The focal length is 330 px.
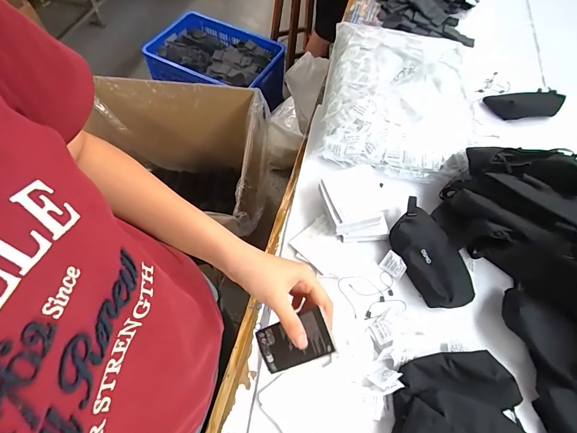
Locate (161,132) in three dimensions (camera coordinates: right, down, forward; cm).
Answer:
(-46.3, -30.5, 119.6)

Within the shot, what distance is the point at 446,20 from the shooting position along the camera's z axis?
109.4cm

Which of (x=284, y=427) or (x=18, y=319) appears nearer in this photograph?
(x=18, y=319)

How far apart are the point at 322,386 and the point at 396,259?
25.2cm

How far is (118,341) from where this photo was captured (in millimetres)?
217

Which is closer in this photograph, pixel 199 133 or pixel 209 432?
pixel 209 432

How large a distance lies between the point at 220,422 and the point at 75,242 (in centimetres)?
41.7

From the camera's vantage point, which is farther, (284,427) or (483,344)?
(483,344)

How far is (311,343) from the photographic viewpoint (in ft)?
1.12

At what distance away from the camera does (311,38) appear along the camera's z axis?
80.67 inches

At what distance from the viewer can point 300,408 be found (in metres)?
0.49

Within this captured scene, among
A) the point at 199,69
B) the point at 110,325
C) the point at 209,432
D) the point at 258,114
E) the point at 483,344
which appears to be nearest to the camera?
the point at 110,325

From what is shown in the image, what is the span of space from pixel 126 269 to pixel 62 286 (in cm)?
4.0

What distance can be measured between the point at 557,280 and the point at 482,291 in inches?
4.58

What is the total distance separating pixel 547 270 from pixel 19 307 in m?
0.72

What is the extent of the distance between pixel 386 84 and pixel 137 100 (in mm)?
823

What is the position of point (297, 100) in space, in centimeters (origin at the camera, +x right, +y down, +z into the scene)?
(4.0, -51.0, 144.1)

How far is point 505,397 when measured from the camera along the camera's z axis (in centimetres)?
49.7

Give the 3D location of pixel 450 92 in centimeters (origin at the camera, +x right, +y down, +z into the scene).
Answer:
(38.4, -29.3, 77.5)

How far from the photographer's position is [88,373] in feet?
0.62

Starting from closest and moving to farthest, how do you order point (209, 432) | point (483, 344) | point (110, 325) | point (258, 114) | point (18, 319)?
1. point (18, 319)
2. point (110, 325)
3. point (209, 432)
4. point (483, 344)
5. point (258, 114)

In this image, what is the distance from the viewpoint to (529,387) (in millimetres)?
539

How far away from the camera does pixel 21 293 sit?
15.5 cm
